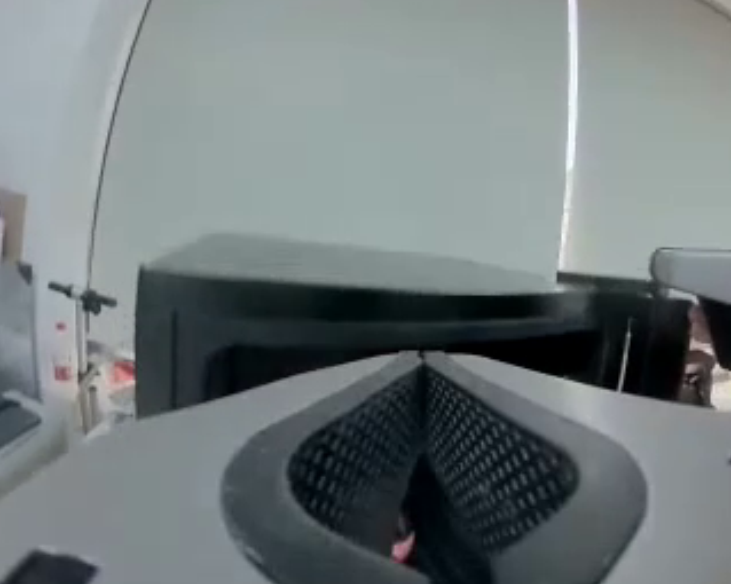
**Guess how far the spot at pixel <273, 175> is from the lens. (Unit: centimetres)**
114 centimetres

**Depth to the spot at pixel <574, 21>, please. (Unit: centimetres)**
98 centimetres

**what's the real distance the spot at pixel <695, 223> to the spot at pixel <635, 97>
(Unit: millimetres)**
696 millimetres

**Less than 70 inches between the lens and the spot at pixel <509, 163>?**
yes

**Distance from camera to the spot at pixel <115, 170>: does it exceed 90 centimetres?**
yes

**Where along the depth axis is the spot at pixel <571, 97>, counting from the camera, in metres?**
1.07 metres

